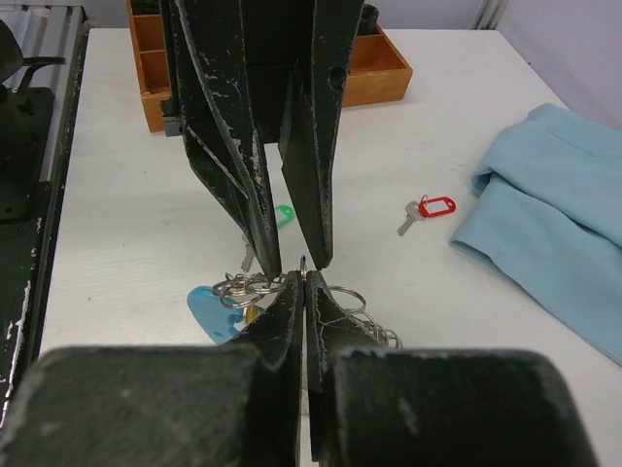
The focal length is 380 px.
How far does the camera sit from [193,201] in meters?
0.395

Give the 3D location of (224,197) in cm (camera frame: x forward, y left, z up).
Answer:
(18.3, 4.1, 1.8)

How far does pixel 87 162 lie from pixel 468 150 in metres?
0.459

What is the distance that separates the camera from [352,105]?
0.515 meters

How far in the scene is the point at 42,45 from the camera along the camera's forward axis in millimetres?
512

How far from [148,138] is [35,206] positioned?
13.7 cm

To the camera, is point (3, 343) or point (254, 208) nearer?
point (254, 208)

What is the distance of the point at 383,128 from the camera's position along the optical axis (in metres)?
0.499

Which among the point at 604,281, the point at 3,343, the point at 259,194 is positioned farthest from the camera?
the point at 604,281

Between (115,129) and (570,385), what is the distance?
53.7 cm

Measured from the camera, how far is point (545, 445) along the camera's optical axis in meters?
0.029

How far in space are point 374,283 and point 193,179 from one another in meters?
0.221

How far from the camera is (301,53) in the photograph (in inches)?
5.95

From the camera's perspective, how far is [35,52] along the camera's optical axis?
1.648 ft

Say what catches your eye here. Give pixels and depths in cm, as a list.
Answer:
- red key (429, 207): 42.8 cm

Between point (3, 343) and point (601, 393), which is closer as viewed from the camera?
point (3, 343)

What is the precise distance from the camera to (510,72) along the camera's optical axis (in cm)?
62.4

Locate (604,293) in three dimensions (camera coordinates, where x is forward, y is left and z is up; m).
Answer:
(0.358, -0.281, -0.056)
